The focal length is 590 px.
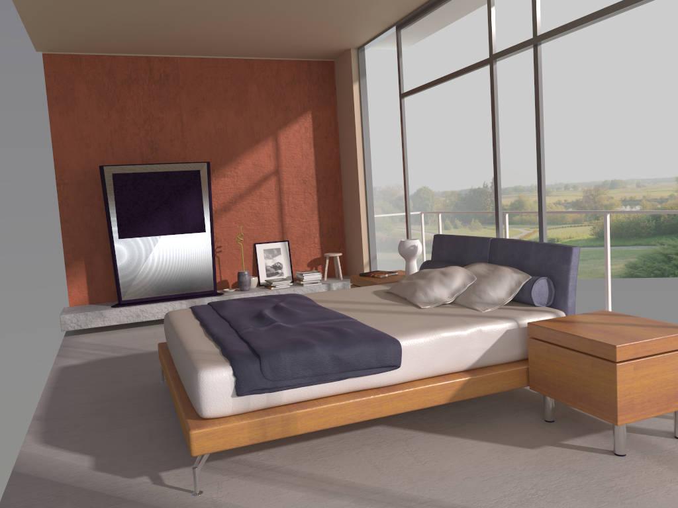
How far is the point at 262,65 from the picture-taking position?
7442 mm

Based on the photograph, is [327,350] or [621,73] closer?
[327,350]

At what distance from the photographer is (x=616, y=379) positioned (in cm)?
274

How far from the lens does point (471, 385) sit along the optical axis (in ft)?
10.6

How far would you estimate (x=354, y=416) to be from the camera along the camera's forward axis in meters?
2.99

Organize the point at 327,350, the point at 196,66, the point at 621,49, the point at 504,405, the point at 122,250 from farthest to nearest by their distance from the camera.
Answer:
1. the point at 621,49
2. the point at 196,66
3. the point at 122,250
4. the point at 504,405
5. the point at 327,350

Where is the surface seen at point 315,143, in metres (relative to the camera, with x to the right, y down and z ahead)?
(-0.31, -1.47, 7.76)

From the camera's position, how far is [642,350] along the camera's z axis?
9.12 ft

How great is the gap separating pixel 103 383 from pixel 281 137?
4081 millimetres

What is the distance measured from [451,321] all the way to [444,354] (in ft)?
0.90

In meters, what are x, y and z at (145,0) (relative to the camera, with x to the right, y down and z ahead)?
(-1.70, -2.22, 5.14)

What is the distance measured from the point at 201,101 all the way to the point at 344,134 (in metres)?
1.85

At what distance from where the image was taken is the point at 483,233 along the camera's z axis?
23.5 meters

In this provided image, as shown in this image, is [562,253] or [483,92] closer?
[562,253]

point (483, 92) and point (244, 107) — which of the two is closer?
point (244, 107)

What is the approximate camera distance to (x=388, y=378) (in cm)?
311

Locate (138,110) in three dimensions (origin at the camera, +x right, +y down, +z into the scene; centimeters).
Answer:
(-237, -170, 695)

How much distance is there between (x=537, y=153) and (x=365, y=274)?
6.42ft

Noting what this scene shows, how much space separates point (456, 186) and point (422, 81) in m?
4.45

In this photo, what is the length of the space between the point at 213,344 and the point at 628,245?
72.0 ft

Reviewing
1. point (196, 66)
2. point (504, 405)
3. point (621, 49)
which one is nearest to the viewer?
point (504, 405)

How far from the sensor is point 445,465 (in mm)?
2849

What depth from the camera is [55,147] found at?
665 cm
